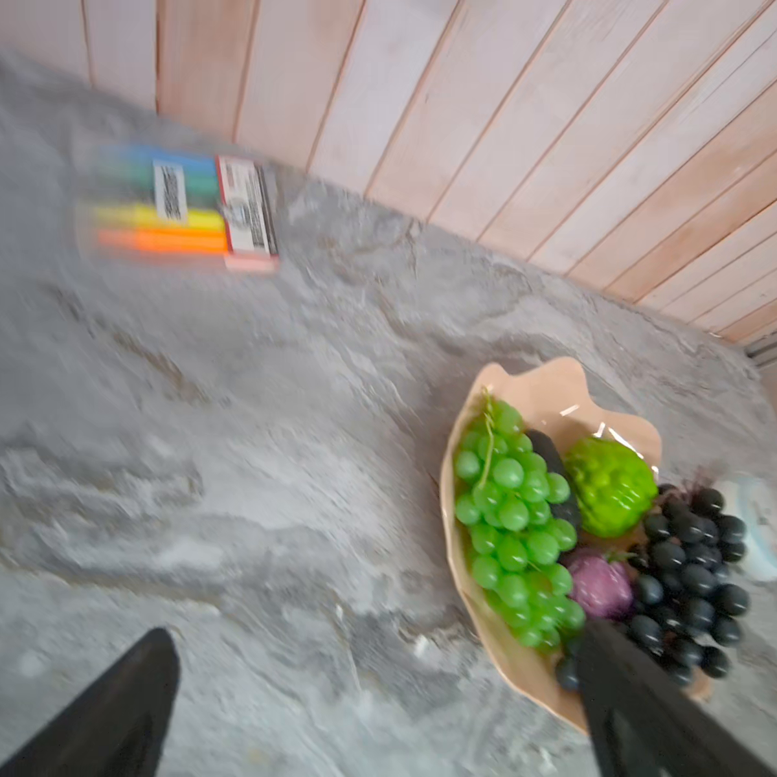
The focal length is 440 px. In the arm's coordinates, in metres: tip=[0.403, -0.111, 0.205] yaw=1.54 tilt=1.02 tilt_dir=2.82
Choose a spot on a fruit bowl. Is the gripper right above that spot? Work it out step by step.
Fruit bowl: pixel (546, 392)
Spot straight below the gripper: (238, 645)
Error right in the image ≈ 0.210 m
Error up in the image ≈ 0.170 m
Image right, in the arm's axes = (cos(yaw), sin(yaw)) = (cos(1.54), sin(1.54)) = (0.031, 1.000)
Image up, in the arm's axes = (-sin(yaw), cos(yaw)) = (-1.000, 0.031)
Move = error right × image right + error up × image up = 0.210 × (0.031, 1.000) + 0.170 × (-1.000, 0.031) = (-0.163, 0.215) m
New position = tip + move = (0.403, -0.111) + (-0.163, 0.215) = (0.240, 0.104) m
Length of the move = √((-0.163)² + 0.215²) = 0.270 m
Lined up (within 0.02 m)? 0.270 ≥ 0.02, so no
